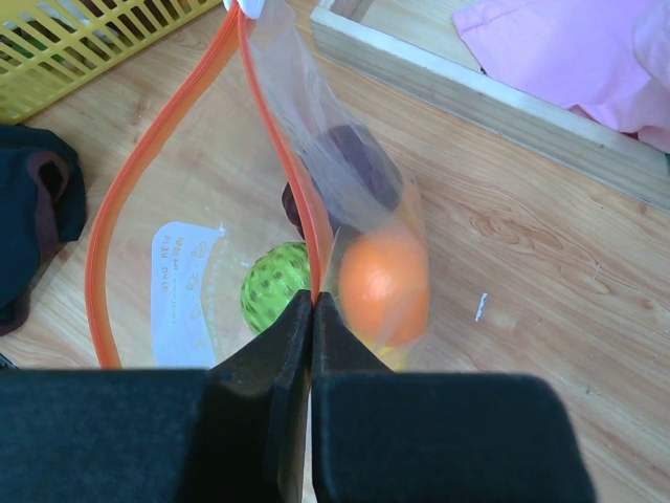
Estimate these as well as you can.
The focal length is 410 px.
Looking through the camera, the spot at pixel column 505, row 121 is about 35.5 centimeters away.
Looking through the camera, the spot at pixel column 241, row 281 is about 39.0 centimeters away.
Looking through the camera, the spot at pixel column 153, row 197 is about 41.8 centimeters away.
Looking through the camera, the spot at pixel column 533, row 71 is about 37.9 centimeters away.
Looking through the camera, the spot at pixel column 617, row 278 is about 34.6 centimeters away.
